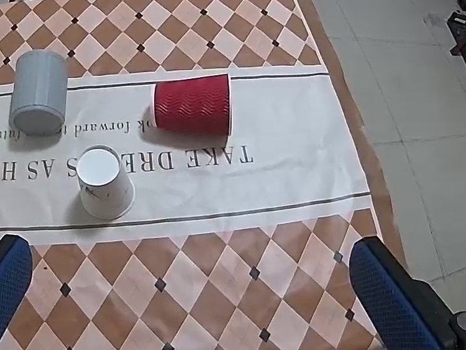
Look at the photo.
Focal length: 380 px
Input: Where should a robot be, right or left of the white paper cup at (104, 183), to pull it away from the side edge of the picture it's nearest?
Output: Right.
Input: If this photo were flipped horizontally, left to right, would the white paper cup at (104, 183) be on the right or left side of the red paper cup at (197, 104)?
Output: Right.
